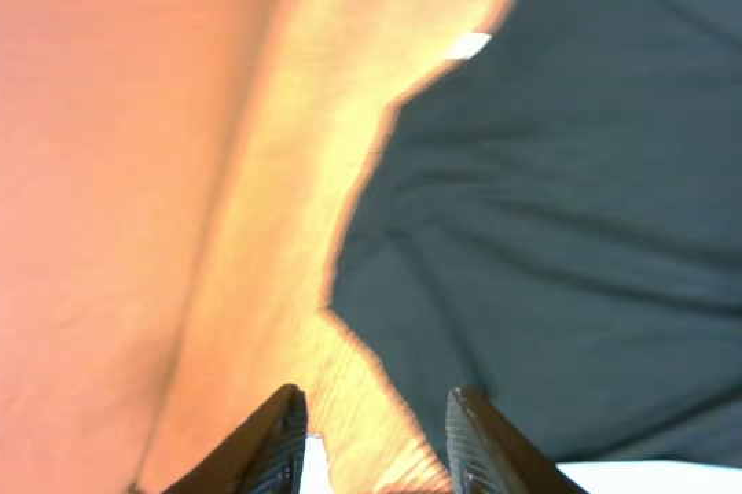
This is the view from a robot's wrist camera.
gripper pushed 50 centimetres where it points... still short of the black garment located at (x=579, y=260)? No
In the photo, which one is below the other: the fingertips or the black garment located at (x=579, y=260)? In the photo, the fingertips are below the black garment located at (x=579, y=260).
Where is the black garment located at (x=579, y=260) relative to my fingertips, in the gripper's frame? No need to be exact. Move 14 centimetres to the right, 7 centimetres down and 20 centimetres forward.
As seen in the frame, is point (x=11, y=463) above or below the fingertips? Point (x=11, y=463) appears below the fingertips in the frame.
